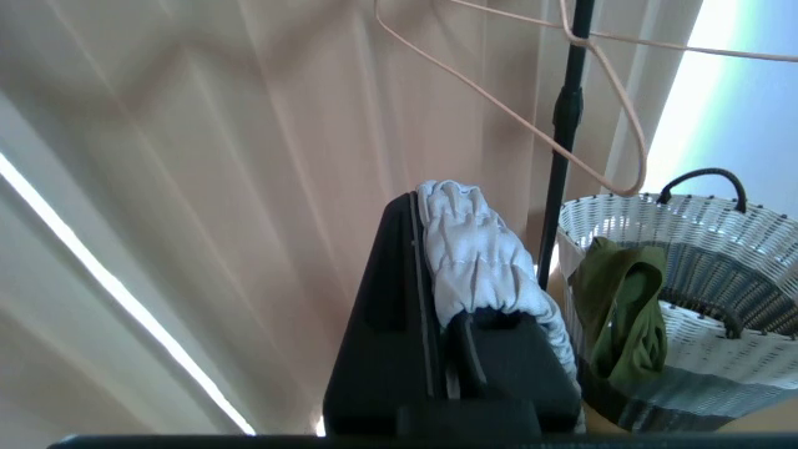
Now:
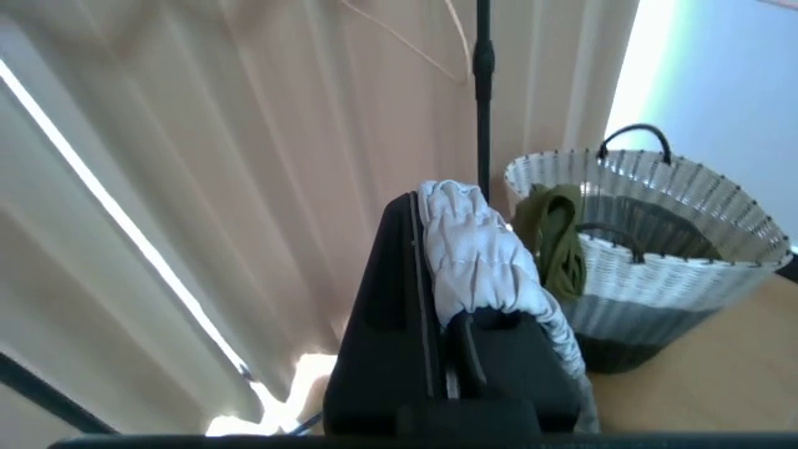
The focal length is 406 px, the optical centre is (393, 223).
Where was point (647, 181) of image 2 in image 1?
[714, 228]
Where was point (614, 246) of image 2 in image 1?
[701, 317]
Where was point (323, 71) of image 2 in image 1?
[369, 117]
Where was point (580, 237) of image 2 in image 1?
[661, 306]
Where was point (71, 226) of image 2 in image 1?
[64, 311]
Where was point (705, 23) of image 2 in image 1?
[767, 50]
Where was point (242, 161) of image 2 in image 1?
[272, 224]
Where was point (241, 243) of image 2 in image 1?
[263, 309]
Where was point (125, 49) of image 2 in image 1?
[136, 99]
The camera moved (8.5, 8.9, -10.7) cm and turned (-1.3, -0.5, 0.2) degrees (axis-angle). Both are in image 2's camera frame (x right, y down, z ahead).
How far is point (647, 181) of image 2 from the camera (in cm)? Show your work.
Match in image 1: (714, 228)
Lens distortion: small
With the camera's turn undone = (714, 228) rotated by (1.3, 0.5, -0.2) degrees = (720, 218)
Shift in x = 720 - 647 = 73 px
Pixels from centre = 720 - 393 = 327 px
Depth = (focal length · move right - pixels from centre · move ahead) / shift = (406 · 8.5 - 327 · (-10.7)) / 73 = (3451 - (-3498.9)) / 73 = 6949.9 / 73 = 95.2 cm
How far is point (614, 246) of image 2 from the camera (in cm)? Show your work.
Match in image 1: (701, 317)
Lens distortion: small
With the camera's turn undone = (701, 317) rotated by (1.3, 0.5, -0.2) degrees = (705, 307)
Shift in x = 705 - 614 = 91 px
Pixels from centre = 705 - 393 = 312 px
Depth = (focal length · move right - pixels from centre · move ahead) / shift = (406 · 8.5 - 312 · (-10.7)) / 91 = (3451 - (-3338.4)) / 91 = 6789.4 / 91 = 74.6 cm
